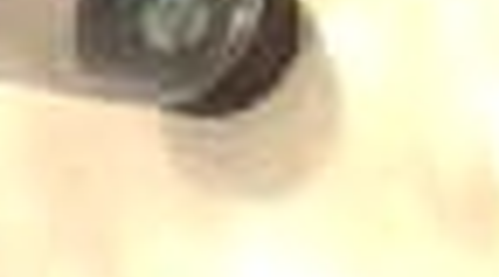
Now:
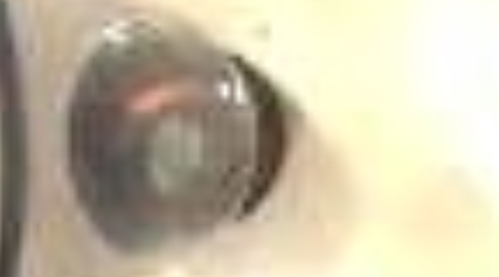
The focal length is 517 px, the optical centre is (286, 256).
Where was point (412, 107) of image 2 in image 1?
[422, 61]
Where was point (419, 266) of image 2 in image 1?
[386, 211]
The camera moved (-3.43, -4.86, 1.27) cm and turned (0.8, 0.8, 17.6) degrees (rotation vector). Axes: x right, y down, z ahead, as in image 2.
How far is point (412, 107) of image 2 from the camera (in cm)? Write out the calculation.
Same point in image 1: (422, 61)
Lens distortion: too large to triangulate
Depth by eye ≈ 30.0 cm
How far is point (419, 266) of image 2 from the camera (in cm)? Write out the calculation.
Same point in image 1: (386, 211)
Lens distortion: small
With the camera's turn undone = (386, 211) rotated by (-0.8, -0.8, -17.6) degrees = (361, 191)
Shift in y = 191 - 266 = -75 px
Pixels from centre = 191 - 256 = -65 px
Depth = (focal length · move down - pixels from centre · move ahead) / shift = (517 · (-4.86) - (-65) · 1.27) / (-75) = (-2512.62 - (-82.55)) / (-75) = -2430.07 / (-75) = 32.4 cm
